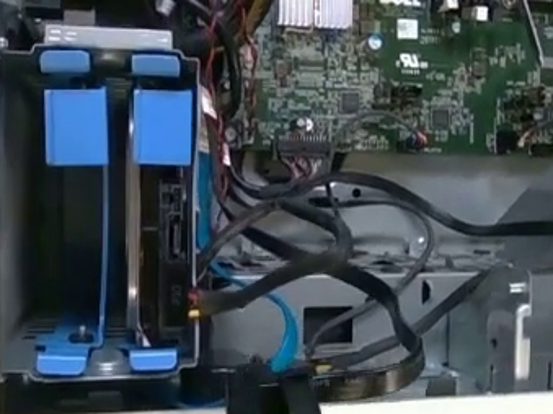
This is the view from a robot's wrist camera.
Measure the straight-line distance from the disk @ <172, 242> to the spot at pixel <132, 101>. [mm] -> around 52 millimetres
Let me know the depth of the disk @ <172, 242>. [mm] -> around 232 millimetres
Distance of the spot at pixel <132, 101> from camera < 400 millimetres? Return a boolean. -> true
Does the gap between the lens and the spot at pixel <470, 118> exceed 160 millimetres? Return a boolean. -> true
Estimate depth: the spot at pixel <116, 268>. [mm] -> around 259 millimetres
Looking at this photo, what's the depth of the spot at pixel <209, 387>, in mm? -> around 229 millimetres
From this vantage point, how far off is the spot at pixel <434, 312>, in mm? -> around 308 millimetres
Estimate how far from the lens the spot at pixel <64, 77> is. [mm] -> around 218 millimetres
